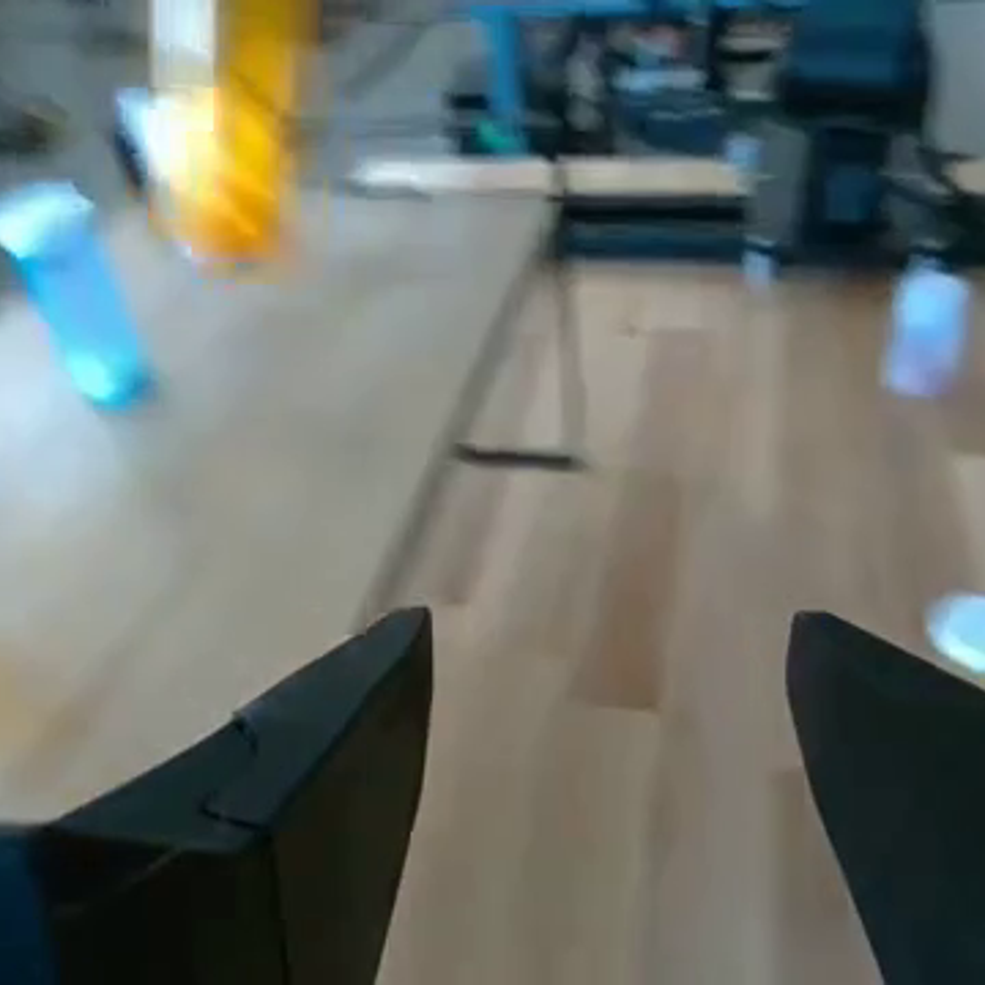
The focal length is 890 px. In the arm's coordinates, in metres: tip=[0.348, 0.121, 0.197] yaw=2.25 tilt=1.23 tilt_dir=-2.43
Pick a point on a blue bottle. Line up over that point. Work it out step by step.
Blue bottle: pixel (34, 217)
Going straight down, the gripper lands: below the picture
Offset right in the picture ≈ -0.157 m
Offset up in the picture ≈ 0.173 m
Picture right, in the arm's axes = (cos(yaw), sin(yaw)) = (cos(2.25), sin(2.25)) = (-0.628, 0.778)
Picture up, in the arm's axes = (-sin(yaw), cos(yaw)) = (-0.778, -0.628)
Move = offset right × picture right + offset up × picture up = -0.157 × (-0.628, 0.778) + 0.173 × (-0.778, -0.628) = (-0.036, -0.231) m
Target = tip + move = (0.348, 0.121) + (-0.036, -0.231) = (0.312, -0.110) m
Length of the move = √((-0.036)² + (-0.231)²) = 0.234 m
Lined up already (within 0.02 m)? 0.234 ≥ 0.02, so no
